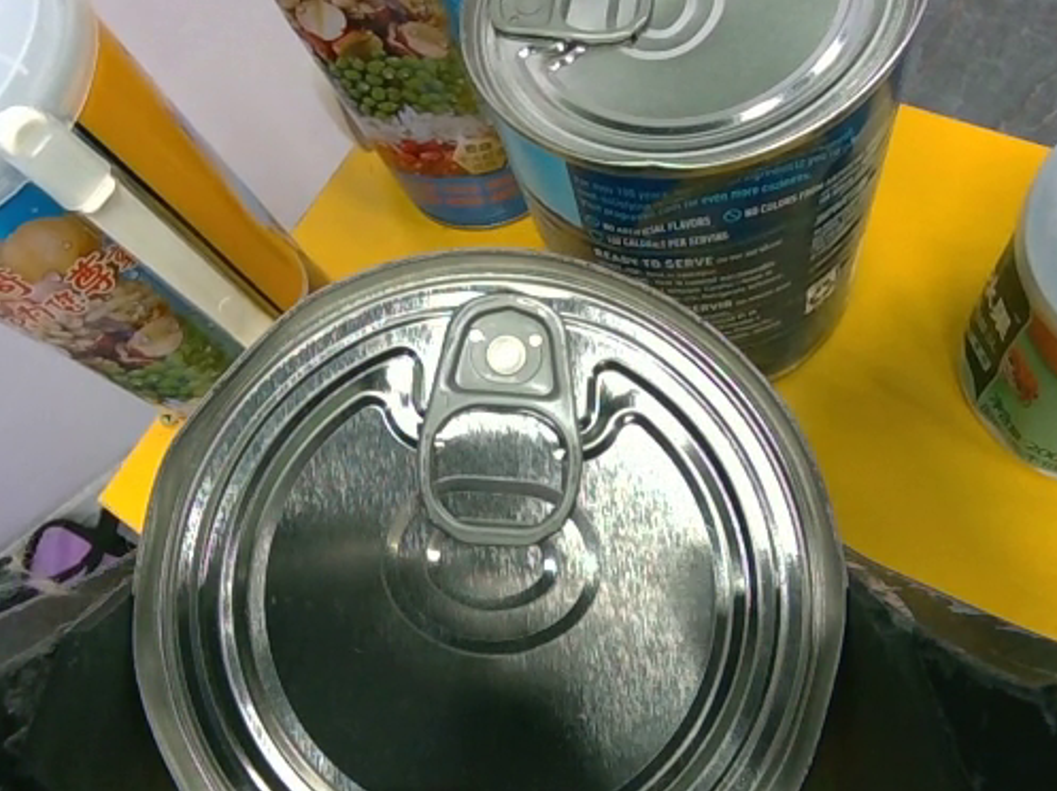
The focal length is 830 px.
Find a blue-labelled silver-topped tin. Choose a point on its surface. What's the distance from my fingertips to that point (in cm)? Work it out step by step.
Where the fingertips would meet: at (493, 505), depth ~ 14.9 cm
Blue-labelled silver-topped tin: at (490, 570), depth ~ 10.0 cm
Ahead = object depth - fingertip depth = 10.0 - 14.9 = -4.9 cm
Right of the fingertips ~ 0.0 cm
Down from the fingertips ~ 0.1 cm
Distance = sqrt(ahead**2 + right**2 + down**2) = sqrt((-4.9)**2 + 0.0**2 + 0.1**2) = 4.9 cm
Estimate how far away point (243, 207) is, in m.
0.199
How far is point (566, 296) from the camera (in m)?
0.104
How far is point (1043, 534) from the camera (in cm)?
20.2
